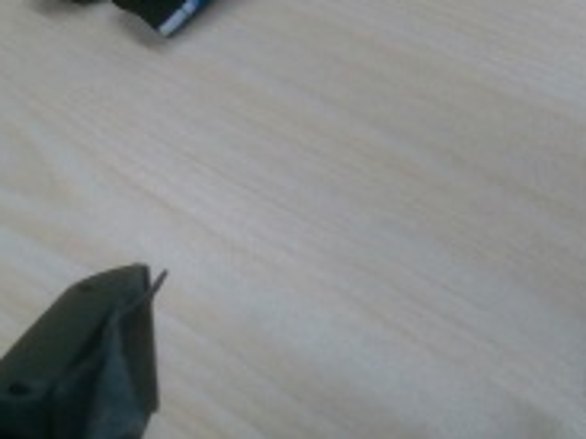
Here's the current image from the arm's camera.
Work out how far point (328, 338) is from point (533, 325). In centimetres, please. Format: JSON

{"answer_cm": 4.0}

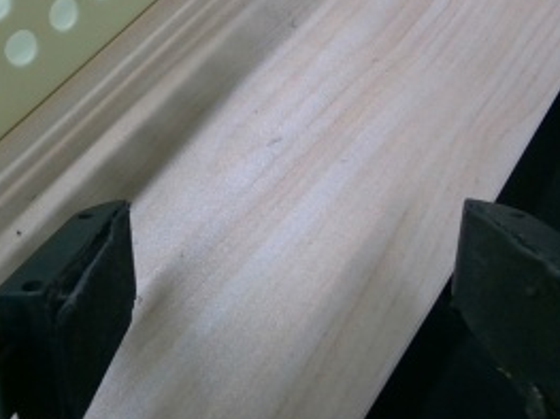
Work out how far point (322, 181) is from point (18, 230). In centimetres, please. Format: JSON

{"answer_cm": 8.3}

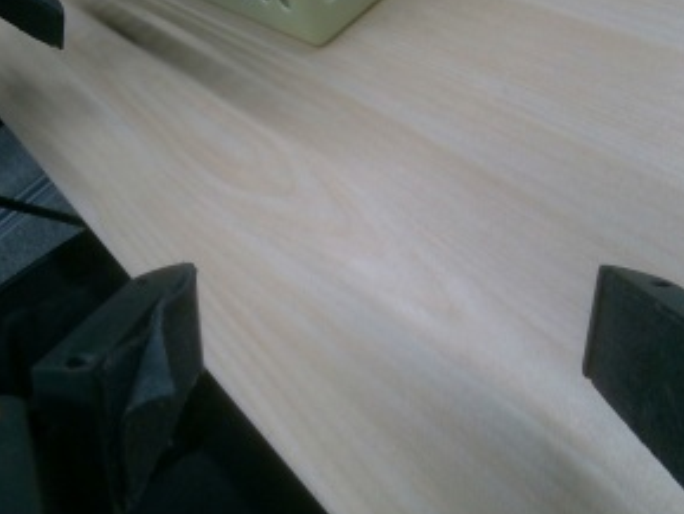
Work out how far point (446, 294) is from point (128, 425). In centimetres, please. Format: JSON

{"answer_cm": 10.7}

